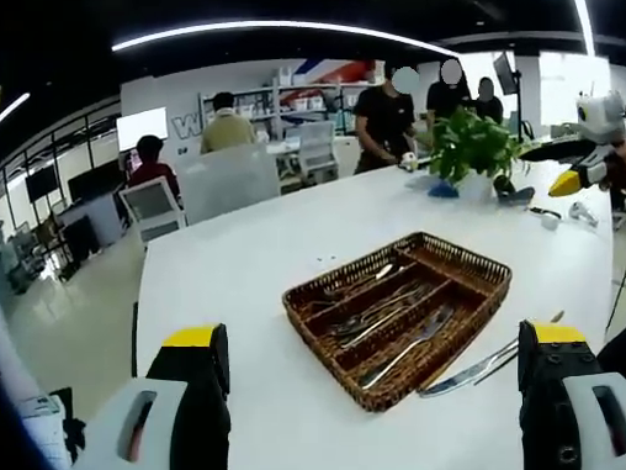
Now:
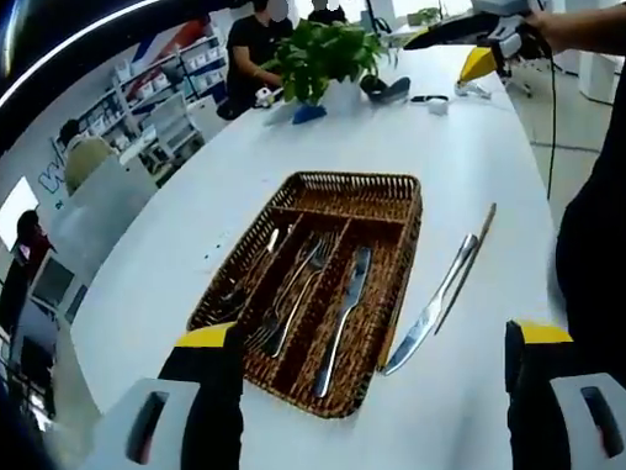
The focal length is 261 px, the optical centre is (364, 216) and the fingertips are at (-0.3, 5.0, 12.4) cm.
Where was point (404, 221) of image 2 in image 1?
[489, 295]
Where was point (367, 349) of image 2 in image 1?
[419, 372]
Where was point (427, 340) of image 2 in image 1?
[466, 386]
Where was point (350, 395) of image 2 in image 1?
[385, 398]
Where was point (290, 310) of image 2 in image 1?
[373, 323]
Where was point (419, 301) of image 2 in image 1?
[474, 358]
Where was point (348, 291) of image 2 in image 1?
[424, 329]
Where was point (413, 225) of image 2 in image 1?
[494, 303]
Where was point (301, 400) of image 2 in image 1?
[345, 385]
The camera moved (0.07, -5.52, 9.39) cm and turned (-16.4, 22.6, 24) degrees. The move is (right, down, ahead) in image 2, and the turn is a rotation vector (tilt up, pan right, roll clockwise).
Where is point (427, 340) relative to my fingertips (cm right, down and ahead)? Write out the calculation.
Same point in image 1: (466, 386)
Lens distortion: too large to triangulate
Estimated depth ≈ 26.8 cm
Right of the camera ≈ 7.2 cm
Down from the camera ≈ 14.1 cm
From the fingertips = (right, down, depth) - fingertips = (7.2, 14.1, 26.8) - (-0.3, 5.0, 12.4) = (7.5, 9.1, 14.4) cm
If I closed now, would that point be between the fingertips? no
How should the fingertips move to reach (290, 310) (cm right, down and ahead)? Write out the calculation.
Same point in image 1: (373, 323)
Lens distortion: small
With the camera's turn undone = (373, 323) rotated by (16.4, -22.6, -24) degrees = (299, 255)
Disparity in y = 255 - 310 = -55 px
Pixels from centre = 255 - 216 = 39 px
Depth = (focal length * move down - pixels from centre * move ahead) / disparity = (261 * (-5.52) - 39 * 9.39) / (-55) = (-1440.72 - 366.21) / (-55) = -1806.93 / (-55) = 32.9 cm
Right of the camera ≈ -10.1 cm
Down from the camera ≈ 12.7 cm
From the fingertips = (right, down, depth) - fingertips = (-10.1, 12.7, 32.9) - (-0.3, 5.0, 12.4) = (-9.8, 7.7, 20.5) cm
If I closed now, would that point be between the fingertips? no
